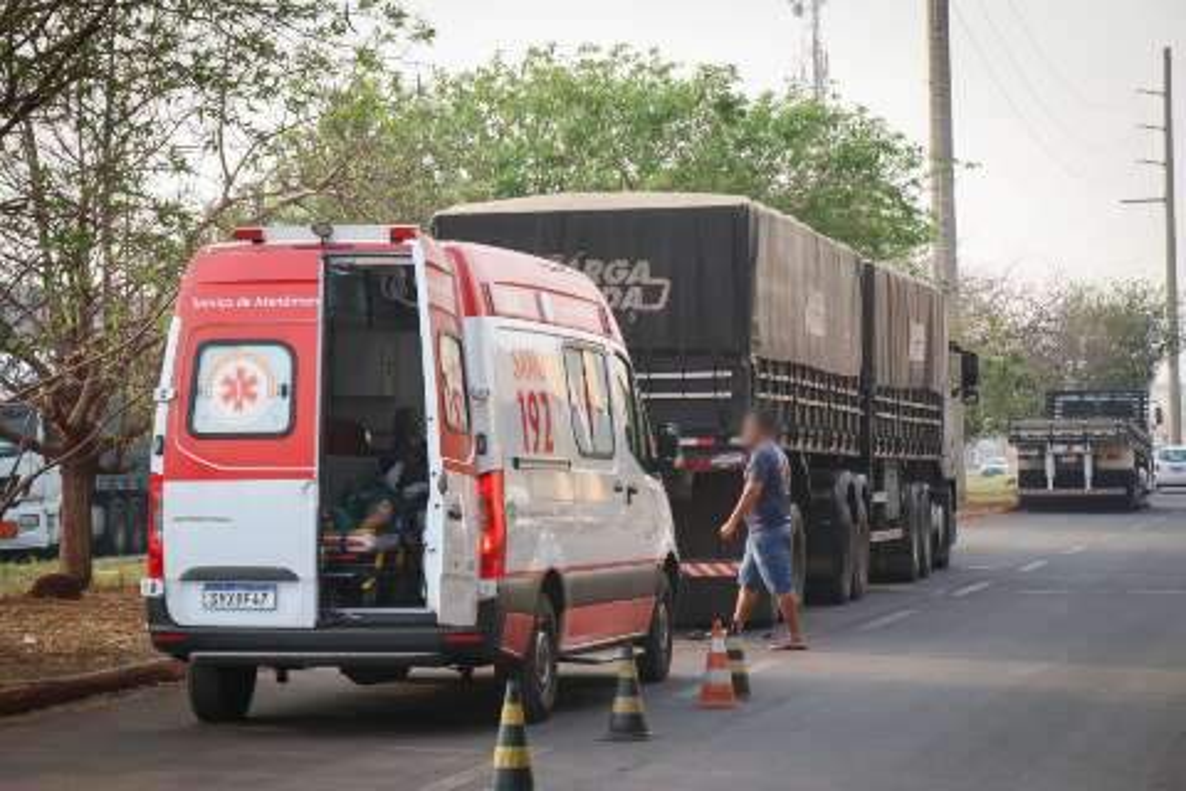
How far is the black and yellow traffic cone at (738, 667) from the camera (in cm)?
1642.2
